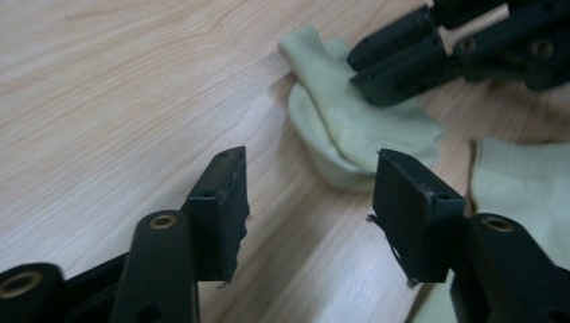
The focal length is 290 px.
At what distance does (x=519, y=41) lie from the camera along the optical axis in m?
0.106

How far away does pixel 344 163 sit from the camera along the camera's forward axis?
126mm

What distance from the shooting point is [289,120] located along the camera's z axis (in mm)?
148

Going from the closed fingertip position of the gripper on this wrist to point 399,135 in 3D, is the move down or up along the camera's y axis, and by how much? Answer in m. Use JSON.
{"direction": "up", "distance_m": 0.020}

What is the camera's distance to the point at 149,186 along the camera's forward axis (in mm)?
122

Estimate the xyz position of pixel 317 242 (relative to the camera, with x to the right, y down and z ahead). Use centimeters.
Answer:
(1.4, 3.5, 12.6)

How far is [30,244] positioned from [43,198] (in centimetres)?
1.7

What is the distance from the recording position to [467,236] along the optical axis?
67mm

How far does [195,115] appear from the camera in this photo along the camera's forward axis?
0.139 meters

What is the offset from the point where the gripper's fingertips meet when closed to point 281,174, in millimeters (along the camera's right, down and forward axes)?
(-11, -2, 22)

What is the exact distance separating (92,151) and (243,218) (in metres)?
0.078

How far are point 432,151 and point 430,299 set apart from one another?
0.217 feet

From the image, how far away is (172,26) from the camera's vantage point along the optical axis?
0.157 metres

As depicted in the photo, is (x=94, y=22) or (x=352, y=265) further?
(x=94, y=22)

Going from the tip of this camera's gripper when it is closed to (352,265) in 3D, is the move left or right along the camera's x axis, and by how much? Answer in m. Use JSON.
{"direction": "right", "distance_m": 0.020}

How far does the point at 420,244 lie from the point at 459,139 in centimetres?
11.7

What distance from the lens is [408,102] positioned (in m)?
0.151

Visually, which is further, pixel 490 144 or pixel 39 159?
pixel 490 144

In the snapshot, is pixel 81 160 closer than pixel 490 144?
Yes

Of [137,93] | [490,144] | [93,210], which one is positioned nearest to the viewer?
[93,210]

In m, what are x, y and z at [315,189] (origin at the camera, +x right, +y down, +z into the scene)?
(0.014, 0.013, 0.136)

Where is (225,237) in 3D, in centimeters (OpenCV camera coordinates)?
(-1.5, 2.0, 7.5)

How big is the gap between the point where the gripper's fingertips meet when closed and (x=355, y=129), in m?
0.040

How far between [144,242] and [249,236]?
6.3 centimetres

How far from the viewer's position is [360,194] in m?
0.139

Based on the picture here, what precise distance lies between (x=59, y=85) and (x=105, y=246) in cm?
7.9

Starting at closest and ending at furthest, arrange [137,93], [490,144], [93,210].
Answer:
[93,210]
[137,93]
[490,144]
